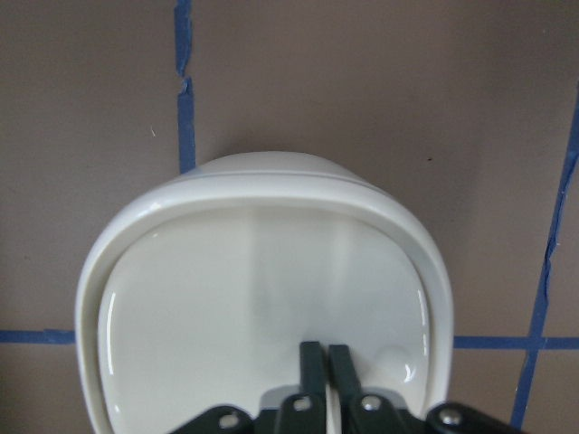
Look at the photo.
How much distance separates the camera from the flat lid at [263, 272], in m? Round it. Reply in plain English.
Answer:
The camera sees the flat lid at [263, 272] at a depth of 0.15 m.
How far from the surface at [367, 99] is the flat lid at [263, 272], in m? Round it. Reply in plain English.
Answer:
The flat lid at [263, 272] and the surface at [367, 99] sit about 0.15 m from each other.
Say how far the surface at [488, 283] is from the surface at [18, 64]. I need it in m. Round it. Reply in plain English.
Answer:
Measured point to point, the surface at [488, 283] and the surface at [18, 64] are 0.33 m apart.
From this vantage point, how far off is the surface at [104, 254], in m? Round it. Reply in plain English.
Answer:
The surface at [104, 254] sits 0.14 m from the camera.
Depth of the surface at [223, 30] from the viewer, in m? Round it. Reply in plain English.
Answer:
Measured from the camera, the surface at [223, 30] is 0.24 m away.
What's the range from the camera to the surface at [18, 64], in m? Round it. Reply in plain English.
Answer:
The scene depth at the surface at [18, 64] is 0.24 m.
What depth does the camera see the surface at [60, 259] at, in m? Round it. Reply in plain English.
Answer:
The surface at [60, 259] has a depth from the camera of 0.28 m.
